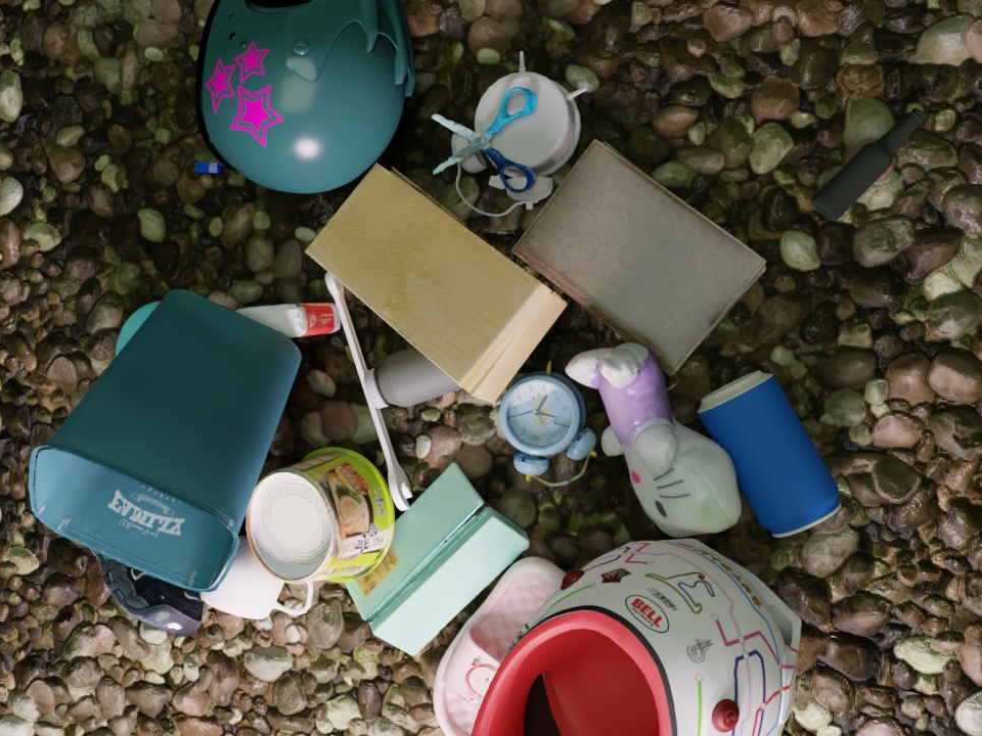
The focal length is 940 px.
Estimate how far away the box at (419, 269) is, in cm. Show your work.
Edges: (338, 207), (531, 353)
Physical size ≈ 24.1 cm
Size in pixels = sqrt((531 - 338)^2 + (353 - 207)^2) = 242 px
Distance from the camera = focal length * physical size / size in pixels = 940 * 24.1 / 242 = 93.6 cm
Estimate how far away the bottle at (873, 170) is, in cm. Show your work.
Edges: (819, 214), (921, 112)
Physical size ≈ 13.7 cm
Size in pixels = sqrt((921 - 819)^2 + (214 - 112)^2) = 144 px
Distance from the camera = focal length * physical size / size in pixels = 940 * 13.7 / 144 = 89.4 cm
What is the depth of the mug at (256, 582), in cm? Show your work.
Edges: (234, 559), (310, 609)
Physical size ≈ 10.0 cm
Size in pixels = sqrt((310 - 234)^2 + (609 - 559)^2) = 91 px
Distance from the camera = focal length * physical size / size in pixels = 940 * 10.0 / 91 = 103.3 cm
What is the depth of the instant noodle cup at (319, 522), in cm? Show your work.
Edges: (245, 520), (395, 520)
Physical size ≈ 15.8 cm
Size in pixels = 395 - 245 = 150 px
Distance from the camera = focal length * physical size / size in pixels = 940 * 15.8 / 150 = 99.0 cm
